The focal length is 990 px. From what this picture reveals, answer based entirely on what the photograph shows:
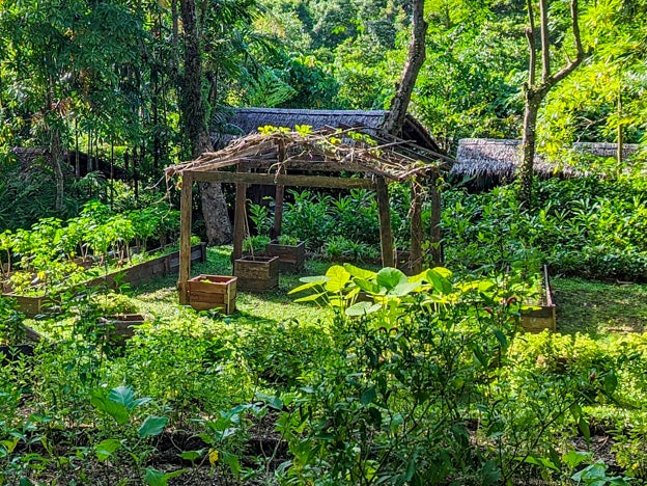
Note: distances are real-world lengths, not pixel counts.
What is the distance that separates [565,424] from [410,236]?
26.1 feet

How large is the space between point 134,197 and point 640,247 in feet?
24.6

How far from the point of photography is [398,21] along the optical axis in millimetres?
32855

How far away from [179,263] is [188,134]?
449cm

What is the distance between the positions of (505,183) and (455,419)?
17718mm

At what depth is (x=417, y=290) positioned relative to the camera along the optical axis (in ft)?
8.79

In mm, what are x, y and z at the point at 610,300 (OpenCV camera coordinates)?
(3314, 691, 12662)

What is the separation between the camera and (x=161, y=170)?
17.2 meters

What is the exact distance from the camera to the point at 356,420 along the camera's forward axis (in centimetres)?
244

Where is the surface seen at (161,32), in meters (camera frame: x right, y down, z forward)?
(-2.82, -3.66, 17.02)

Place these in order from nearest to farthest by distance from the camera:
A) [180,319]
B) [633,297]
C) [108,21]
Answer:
[180,319], [633,297], [108,21]

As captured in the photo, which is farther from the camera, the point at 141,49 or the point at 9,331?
the point at 141,49

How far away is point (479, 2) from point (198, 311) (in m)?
16.6

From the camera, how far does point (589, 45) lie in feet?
59.8

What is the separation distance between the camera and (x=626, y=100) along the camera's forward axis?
17750 mm

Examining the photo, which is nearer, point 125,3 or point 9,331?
point 9,331

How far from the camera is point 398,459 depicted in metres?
2.47

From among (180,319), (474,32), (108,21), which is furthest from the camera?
(474,32)

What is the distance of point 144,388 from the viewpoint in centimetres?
602

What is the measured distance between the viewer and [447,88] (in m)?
27.1

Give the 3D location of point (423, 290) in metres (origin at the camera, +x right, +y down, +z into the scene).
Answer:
(0.26, 0.13, 2.76)

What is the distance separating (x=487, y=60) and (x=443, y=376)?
25520mm

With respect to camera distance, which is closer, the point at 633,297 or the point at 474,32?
the point at 633,297
